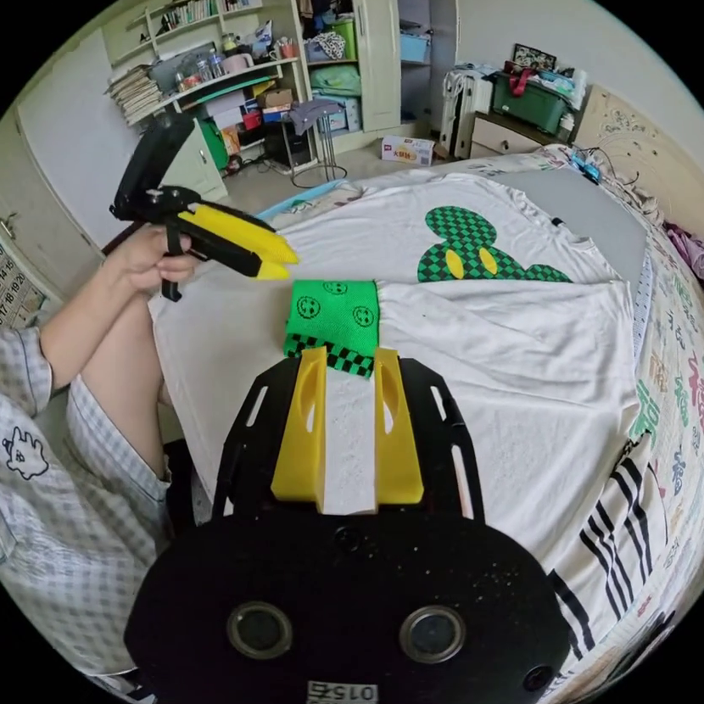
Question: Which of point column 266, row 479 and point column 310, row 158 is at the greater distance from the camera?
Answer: point column 310, row 158

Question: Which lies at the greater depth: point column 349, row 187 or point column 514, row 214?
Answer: point column 349, row 187

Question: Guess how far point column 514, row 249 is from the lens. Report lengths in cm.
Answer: 36.7 centimetres

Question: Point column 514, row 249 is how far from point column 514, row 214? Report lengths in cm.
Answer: 15.6 centimetres

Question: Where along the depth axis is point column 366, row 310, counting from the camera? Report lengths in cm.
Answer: 25.6 centimetres

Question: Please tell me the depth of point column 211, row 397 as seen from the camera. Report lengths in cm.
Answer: 27.6 centimetres

